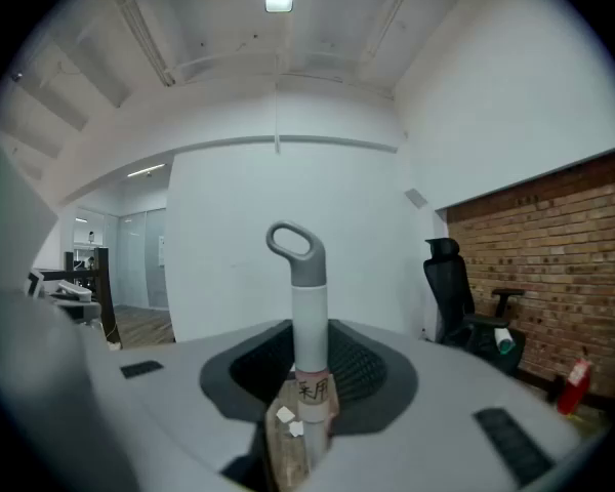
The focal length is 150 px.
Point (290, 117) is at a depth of 117 cm.
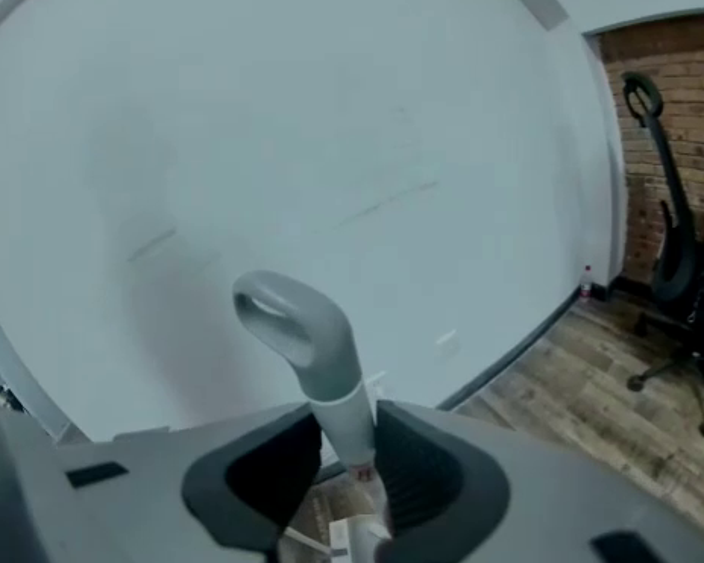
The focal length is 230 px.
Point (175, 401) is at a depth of 50 cm.
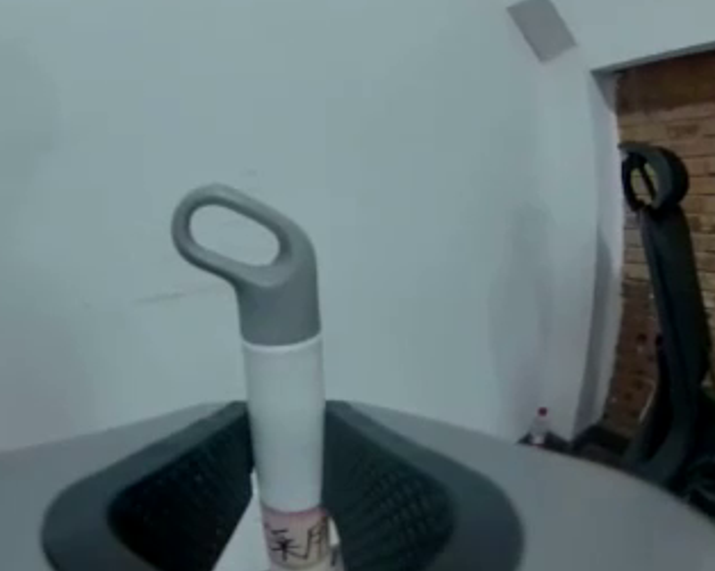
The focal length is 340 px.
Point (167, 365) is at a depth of 56 cm.
